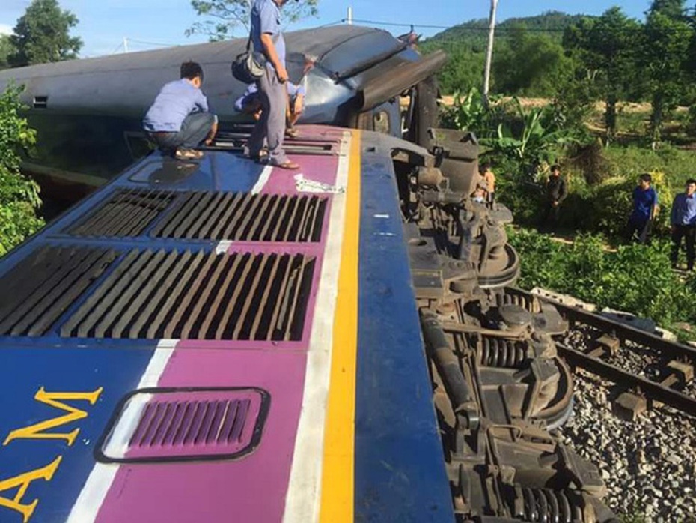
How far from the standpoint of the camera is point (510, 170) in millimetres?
14383

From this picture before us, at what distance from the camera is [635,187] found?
36.1 ft

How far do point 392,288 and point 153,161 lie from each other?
8.35 ft

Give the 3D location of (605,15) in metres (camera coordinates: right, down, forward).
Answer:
(17.33, -16.58, 40.75)

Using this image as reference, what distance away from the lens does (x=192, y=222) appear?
10.6 ft

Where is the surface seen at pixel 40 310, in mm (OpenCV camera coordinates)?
(-1155, 184, 2268)

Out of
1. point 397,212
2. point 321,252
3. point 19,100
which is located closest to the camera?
point 321,252

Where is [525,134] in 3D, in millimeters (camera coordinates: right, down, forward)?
(4446, -3173, 15117)

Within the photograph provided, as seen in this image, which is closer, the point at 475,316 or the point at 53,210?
the point at 475,316

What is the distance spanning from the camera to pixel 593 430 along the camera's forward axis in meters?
4.73

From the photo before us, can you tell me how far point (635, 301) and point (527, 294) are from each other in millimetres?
2778

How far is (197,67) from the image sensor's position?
4.84m

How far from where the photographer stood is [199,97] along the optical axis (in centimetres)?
481

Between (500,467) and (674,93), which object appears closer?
(500,467)

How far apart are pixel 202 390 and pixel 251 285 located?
2.62 feet

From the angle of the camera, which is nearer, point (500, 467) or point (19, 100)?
point (500, 467)

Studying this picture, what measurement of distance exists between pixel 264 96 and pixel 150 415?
3019 mm

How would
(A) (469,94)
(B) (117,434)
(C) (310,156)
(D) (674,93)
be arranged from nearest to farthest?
(B) (117,434)
(C) (310,156)
(A) (469,94)
(D) (674,93)

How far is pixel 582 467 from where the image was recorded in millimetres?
2600

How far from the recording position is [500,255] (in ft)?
16.5

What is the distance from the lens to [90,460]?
5.02ft

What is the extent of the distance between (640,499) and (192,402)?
3.53 meters

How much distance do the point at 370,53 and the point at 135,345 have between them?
197 inches
